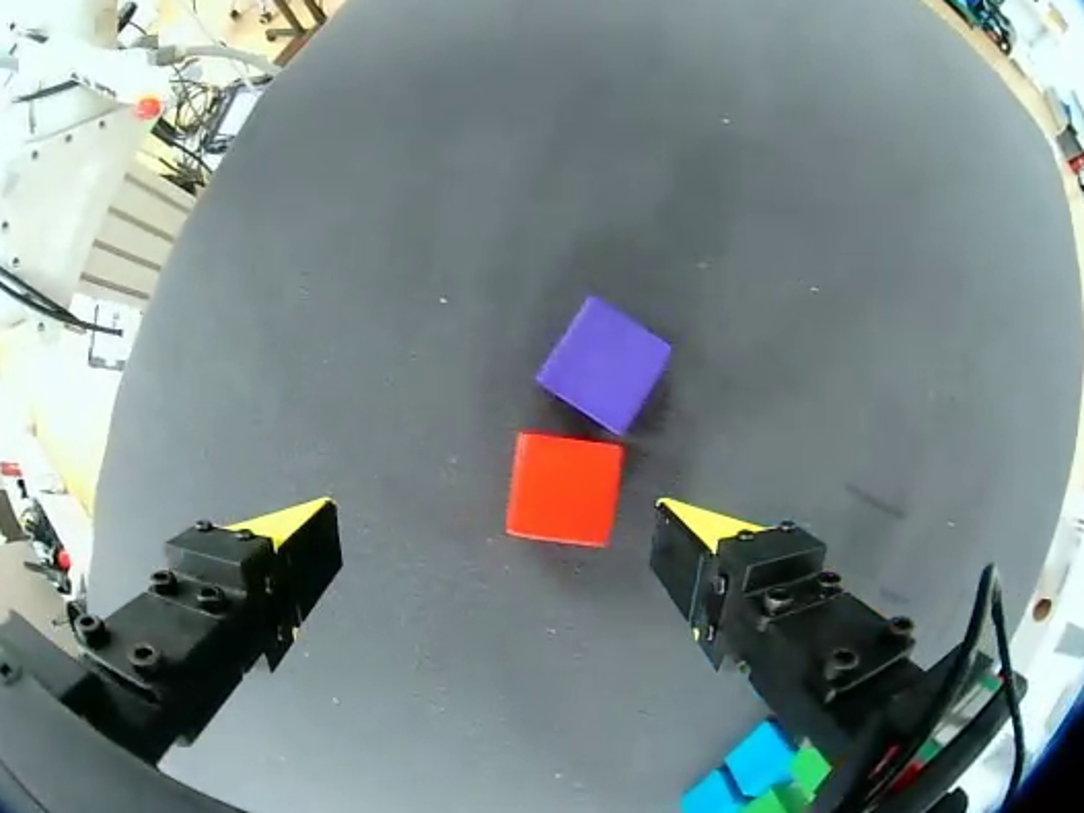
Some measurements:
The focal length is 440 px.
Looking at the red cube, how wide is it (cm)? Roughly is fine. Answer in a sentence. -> The red cube measures 3cm across.
